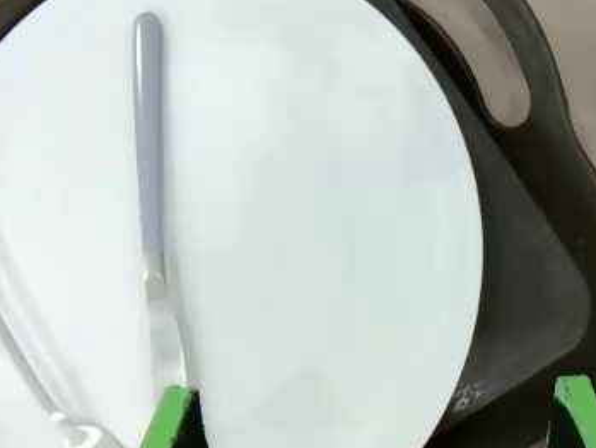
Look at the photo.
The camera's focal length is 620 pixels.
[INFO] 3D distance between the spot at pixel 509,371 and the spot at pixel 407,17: 14.9 cm
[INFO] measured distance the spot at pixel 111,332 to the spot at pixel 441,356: 13.3 cm
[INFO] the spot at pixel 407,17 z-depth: 24.7 cm
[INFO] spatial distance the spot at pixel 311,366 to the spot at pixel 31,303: 12.7 cm
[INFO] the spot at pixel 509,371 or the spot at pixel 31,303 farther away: The spot at pixel 31,303
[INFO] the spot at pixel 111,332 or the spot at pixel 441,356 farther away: The spot at pixel 111,332
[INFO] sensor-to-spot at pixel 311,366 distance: 22.5 cm
